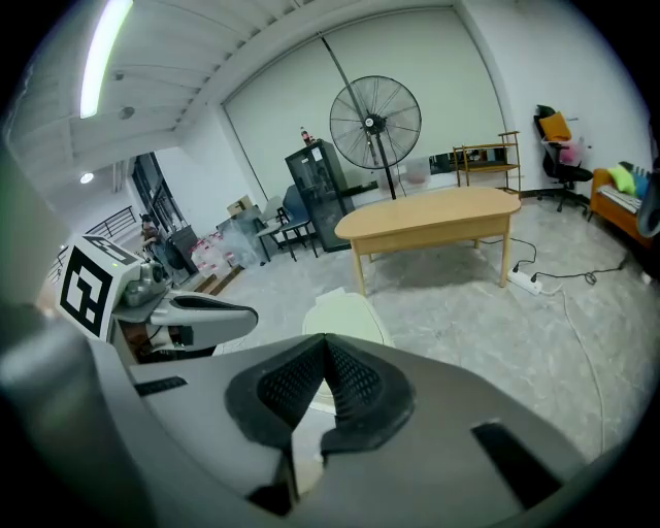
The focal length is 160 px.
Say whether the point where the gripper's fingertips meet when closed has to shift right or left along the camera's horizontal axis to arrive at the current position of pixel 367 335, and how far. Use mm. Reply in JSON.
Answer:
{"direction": "right", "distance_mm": 104}

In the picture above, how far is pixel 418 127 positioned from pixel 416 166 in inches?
19.69

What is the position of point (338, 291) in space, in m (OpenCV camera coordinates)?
(0.039, 0.103, 0.521)

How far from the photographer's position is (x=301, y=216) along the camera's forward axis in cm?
182.9

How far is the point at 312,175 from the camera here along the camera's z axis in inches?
50.59

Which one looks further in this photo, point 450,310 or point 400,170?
point 400,170

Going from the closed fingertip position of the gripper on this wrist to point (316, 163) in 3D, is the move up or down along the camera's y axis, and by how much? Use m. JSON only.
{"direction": "up", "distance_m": 0.893}

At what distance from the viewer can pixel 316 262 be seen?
1.646 meters

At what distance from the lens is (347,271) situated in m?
1.296

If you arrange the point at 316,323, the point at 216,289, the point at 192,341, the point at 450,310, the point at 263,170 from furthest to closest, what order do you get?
the point at 263,170 > the point at 216,289 > the point at 450,310 > the point at 316,323 > the point at 192,341

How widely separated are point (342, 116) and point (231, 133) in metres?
1.887

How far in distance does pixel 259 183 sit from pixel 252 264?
1.306 metres

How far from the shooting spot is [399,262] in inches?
44.61

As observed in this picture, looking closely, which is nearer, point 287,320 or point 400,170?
point 287,320

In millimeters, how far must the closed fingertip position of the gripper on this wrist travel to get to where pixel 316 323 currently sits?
352

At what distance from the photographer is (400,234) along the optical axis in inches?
25.65

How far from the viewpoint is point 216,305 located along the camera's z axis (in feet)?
0.506

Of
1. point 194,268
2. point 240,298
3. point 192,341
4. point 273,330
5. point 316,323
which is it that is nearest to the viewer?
point 192,341

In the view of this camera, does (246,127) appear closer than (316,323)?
No

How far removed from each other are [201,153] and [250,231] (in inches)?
70.12

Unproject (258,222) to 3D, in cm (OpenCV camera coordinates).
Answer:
(-99.9, -56.2, 211.4)

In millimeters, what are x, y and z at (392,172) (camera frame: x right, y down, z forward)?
(671, -910, 1410)

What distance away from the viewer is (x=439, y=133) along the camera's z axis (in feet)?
4.010

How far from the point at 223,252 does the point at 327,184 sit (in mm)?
2092

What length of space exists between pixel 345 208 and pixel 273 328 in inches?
45.87

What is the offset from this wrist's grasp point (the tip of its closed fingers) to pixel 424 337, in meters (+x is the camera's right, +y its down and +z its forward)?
(0.457, 0.304, 0.504)

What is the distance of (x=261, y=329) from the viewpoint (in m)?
1.075
